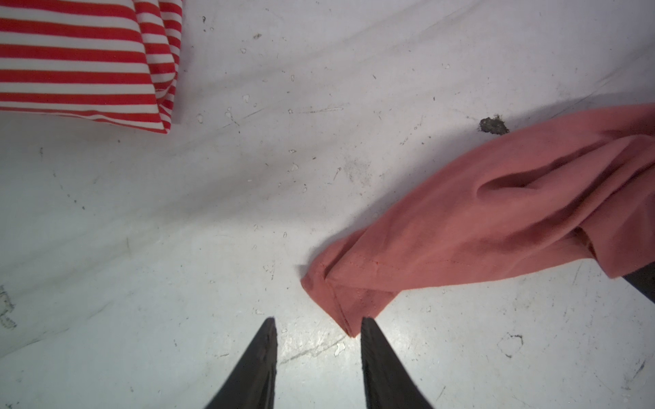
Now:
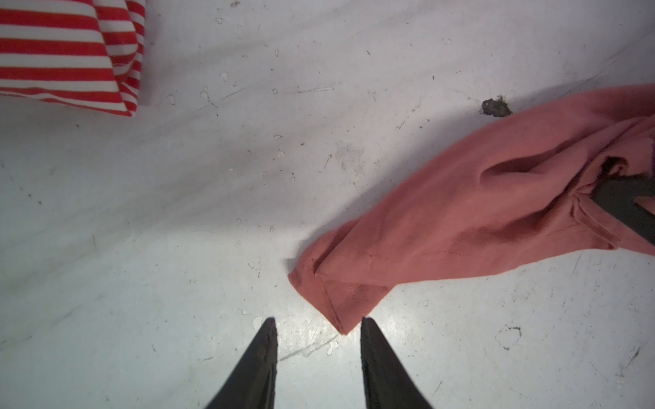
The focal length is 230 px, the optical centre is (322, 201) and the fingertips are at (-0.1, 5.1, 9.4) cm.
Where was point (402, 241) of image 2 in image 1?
[406, 250]
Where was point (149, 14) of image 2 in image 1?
[184, 46]
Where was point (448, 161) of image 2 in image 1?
[447, 175]
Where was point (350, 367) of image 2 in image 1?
[356, 368]
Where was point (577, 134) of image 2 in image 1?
[573, 151]
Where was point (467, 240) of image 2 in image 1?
[468, 250]
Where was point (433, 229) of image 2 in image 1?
[434, 239]
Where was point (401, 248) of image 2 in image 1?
[405, 256]
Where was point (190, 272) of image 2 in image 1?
[210, 273]
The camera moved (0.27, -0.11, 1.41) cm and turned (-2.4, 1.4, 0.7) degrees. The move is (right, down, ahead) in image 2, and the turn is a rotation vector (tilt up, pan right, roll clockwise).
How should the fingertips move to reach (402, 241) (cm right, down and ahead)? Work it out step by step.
Match in image 1: (406, 250)
Lens distortion: small
With the camera's turn undone = (406, 250) rotated by (2.4, -1.4, -0.7) degrees = (400, 239)
Disparity in x = 400 - 402 = -2 px, too small to triangulate
Depth by eye ≈ 13.7 cm
Right of the camera ≈ 4.8 cm
Down from the camera ≈ 2.2 cm
Offset = (right, down, depth) - fingertips = (4.8, 2.2, 13.7) - (-0.1, 5.1, 9.4) = (4.9, -2.9, 4.3) cm
If I closed now, would that point be between the fingertips? no
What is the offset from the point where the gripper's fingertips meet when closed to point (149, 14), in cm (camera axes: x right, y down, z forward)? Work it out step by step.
Match in image 1: (184, 46)
Lens distortion: small
With the camera's turn undone = (184, 46) rotated by (2.4, -1.4, -0.7) degrees = (170, 31)
Disparity in x = 170 - 149 = 21 px
Pixels from centre = 170 - 322 = -152 px
Depth = (focal length · move right - pixels from centre · move ahead) / disparity = (230 · 0.27 - (-152) · 1.41) / 21 = (62.1 - (-214.32)) / 21 = 276.42 / 21 = 13.2 cm
Right of the camera ≈ -10.0 cm
Down from the camera ≈ -10.2 cm
Offset = (right, down, depth) - fingertips = (-10.0, -10.2, 13.2) - (-0.1, 5.1, 9.4) = (-9.9, -15.3, 3.8) cm
If I closed now, would that point be between the fingertips? no
